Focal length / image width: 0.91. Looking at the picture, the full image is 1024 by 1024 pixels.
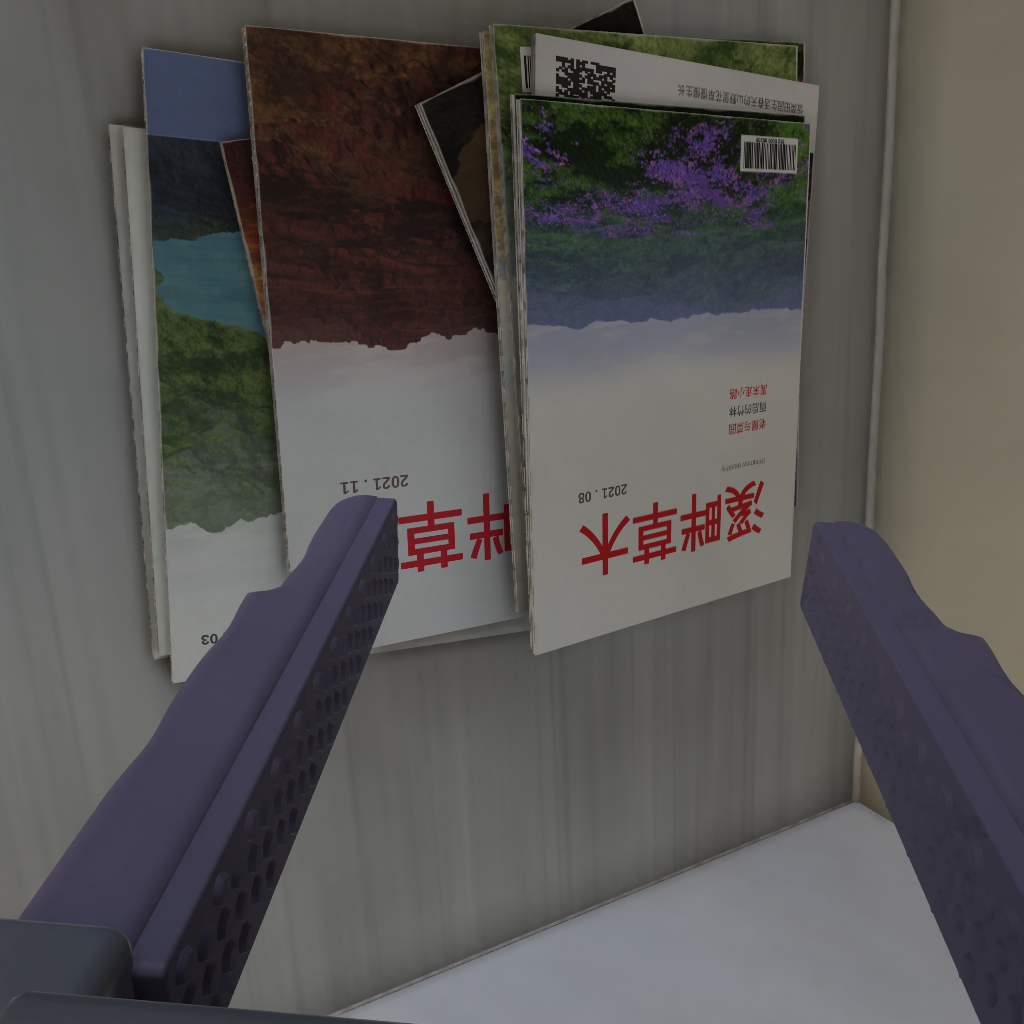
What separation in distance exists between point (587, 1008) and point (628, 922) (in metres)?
0.079

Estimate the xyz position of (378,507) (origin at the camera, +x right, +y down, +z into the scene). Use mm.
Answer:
(-23, -1, 161)

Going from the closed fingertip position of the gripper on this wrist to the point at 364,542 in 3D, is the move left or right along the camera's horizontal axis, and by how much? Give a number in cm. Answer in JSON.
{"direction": "left", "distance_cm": 3.9}

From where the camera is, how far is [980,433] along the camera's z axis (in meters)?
0.594

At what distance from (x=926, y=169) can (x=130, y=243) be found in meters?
0.479

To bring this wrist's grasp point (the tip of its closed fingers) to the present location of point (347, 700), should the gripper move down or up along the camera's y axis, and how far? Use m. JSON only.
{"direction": "down", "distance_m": 0.019}

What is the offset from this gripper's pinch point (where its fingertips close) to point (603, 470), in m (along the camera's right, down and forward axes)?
(0.033, -0.029, 0.335)

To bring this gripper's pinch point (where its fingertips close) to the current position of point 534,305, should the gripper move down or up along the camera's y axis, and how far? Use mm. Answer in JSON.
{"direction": "up", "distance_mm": 107}

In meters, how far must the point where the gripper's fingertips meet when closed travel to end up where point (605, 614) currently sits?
0.362

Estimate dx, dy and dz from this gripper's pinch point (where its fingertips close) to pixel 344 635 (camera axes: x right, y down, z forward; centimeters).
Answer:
(-3.9, 1.0, -3.8)

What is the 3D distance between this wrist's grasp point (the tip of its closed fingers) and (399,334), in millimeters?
317

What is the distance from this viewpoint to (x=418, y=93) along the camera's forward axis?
442 millimetres

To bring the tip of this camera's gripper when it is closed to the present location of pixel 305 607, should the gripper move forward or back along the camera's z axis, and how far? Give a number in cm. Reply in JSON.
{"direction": "back", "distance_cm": 4.1}

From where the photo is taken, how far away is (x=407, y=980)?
57.8 centimetres

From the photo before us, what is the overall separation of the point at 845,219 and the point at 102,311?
0.457 meters

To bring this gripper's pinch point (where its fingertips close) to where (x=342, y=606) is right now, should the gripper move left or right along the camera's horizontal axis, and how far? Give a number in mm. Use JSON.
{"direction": "left", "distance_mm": 39}

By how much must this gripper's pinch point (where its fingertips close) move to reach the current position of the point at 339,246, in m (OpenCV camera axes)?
(-0.096, -0.131, 0.272)

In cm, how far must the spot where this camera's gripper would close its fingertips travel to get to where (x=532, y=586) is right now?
32.7

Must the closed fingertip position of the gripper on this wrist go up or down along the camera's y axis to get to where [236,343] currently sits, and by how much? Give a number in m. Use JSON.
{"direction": "up", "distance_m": 0.085}

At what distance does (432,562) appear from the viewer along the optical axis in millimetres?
496
